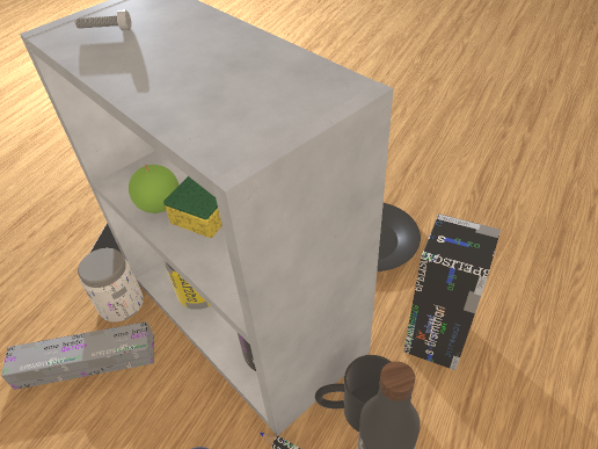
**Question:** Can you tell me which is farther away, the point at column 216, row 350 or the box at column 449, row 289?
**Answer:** the point at column 216, row 350

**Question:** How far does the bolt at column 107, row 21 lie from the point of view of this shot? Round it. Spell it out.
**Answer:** fifty-three centimetres

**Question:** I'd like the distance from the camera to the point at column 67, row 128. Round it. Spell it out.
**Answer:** sixty-two centimetres

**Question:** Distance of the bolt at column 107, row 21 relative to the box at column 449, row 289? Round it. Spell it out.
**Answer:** forty-seven centimetres

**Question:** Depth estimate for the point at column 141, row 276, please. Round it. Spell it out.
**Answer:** eighty-three centimetres

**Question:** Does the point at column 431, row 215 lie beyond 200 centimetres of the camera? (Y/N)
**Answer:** N

